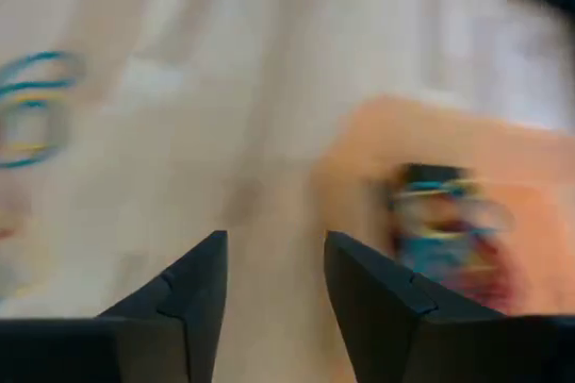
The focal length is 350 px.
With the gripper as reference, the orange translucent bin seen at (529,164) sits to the right.
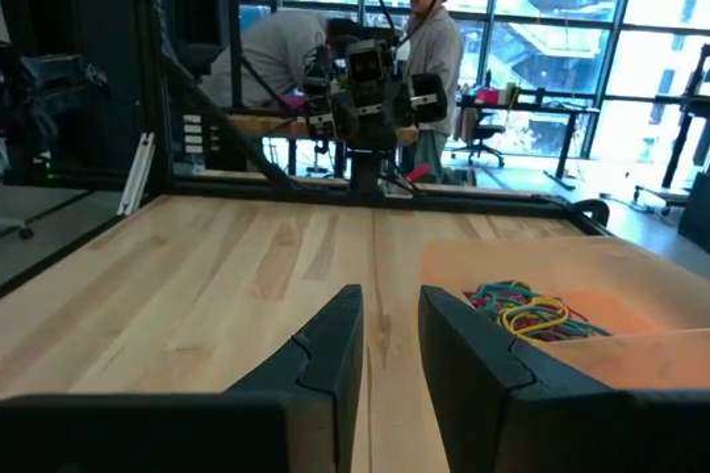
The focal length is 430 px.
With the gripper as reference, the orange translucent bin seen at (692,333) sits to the right.
